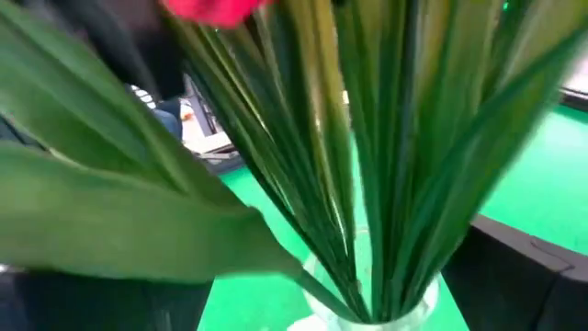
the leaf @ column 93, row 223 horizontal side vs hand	left
